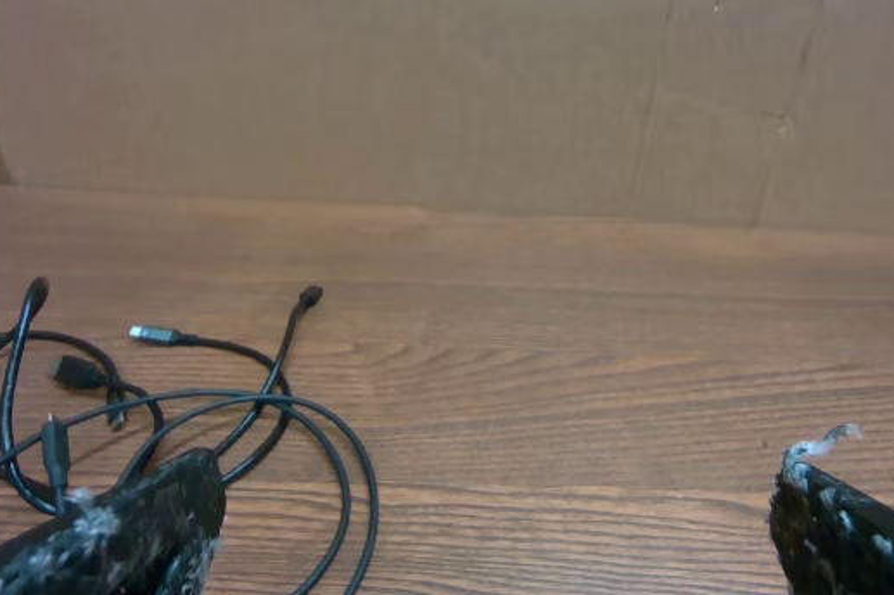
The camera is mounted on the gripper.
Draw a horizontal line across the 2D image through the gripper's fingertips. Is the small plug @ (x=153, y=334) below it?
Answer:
No.
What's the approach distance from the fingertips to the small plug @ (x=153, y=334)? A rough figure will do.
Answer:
25 cm.
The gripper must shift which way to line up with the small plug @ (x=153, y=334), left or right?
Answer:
Left.
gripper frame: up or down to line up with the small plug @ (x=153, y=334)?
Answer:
Down.
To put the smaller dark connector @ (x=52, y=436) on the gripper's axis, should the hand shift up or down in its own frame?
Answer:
Down.
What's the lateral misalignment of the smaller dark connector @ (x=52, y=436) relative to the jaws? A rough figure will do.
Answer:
Left: 21 cm.
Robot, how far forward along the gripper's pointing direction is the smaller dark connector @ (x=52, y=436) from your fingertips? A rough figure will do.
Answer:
13 cm.
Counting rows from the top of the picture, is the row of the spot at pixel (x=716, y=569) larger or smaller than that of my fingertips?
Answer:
Larger.
